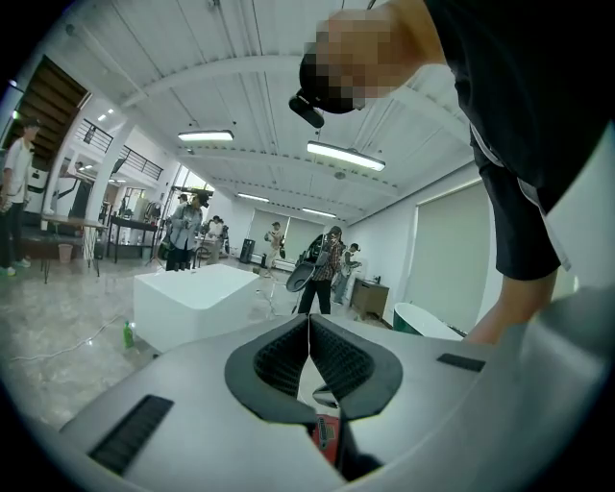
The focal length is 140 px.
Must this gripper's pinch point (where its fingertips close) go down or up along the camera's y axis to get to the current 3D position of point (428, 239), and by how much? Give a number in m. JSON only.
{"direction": "up", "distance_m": 0.149}

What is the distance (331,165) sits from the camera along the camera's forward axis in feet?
8.998

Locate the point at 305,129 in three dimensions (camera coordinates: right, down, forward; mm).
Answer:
(-37, -1797, 1904)

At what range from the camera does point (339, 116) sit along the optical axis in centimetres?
154.0

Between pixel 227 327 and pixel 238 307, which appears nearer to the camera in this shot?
pixel 227 327

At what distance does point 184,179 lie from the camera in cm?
415.9

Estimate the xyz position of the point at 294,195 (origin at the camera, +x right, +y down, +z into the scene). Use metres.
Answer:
(-0.430, -1.642, 4.658)

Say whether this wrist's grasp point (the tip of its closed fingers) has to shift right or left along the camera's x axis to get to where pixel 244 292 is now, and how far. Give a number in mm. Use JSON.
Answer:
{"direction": "left", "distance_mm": 754}

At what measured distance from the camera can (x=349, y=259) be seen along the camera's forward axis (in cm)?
359.6

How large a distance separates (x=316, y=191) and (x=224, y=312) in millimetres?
3886

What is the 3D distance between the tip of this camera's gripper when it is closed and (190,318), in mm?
1117

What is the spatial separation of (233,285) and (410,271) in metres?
2.984

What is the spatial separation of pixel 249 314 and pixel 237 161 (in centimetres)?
347.2

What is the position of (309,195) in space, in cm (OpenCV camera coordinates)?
(7.7, -160.9, 457.2)

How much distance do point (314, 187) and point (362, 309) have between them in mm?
3338

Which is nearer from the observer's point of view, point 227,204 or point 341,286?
point 341,286

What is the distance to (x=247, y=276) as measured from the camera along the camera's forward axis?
199.3 cm

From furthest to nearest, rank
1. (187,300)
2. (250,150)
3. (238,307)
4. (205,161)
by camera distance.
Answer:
(205,161)
(250,150)
(238,307)
(187,300)

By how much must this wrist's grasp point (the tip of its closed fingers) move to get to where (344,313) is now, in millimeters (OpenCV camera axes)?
(779, 1413, 2771)

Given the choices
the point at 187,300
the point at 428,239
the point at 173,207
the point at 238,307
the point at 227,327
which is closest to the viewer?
the point at 187,300

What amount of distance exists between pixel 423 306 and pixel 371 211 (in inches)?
118.77

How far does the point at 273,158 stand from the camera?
271.8cm

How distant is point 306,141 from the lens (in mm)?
2189

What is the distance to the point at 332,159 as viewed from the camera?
251.7cm

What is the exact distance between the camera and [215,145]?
2542mm

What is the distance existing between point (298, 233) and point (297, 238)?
0.658ft

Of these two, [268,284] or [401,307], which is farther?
[268,284]
